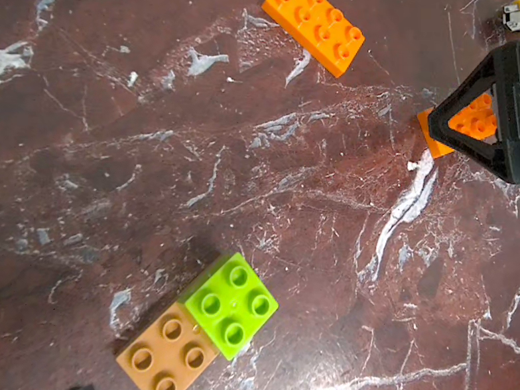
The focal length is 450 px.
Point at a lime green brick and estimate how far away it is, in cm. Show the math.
Pixel: (228, 299)
Edges: (205, 270), (255, 334)
Apparent size = √((255 − 205)² + (334 − 270)²) = 81 px
Actual size ≈ 3.5 cm
Depth = focal length × actual size ÷ apparent size = 450 × 3.5 ÷ 81 = 19.4 cm
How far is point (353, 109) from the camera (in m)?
0.290
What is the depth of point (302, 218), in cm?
25.8
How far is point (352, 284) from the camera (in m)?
0.263
